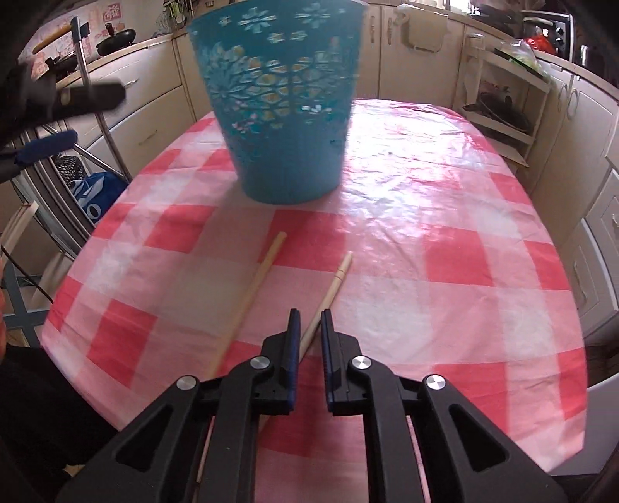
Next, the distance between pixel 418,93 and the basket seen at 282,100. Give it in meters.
1.119m.
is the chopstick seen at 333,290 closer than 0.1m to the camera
Nope.
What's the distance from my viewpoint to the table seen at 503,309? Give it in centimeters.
12.2cm.
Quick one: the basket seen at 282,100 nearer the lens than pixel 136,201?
Yep.
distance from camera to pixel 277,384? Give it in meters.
0.075m.
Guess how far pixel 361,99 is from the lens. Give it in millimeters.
359mm.
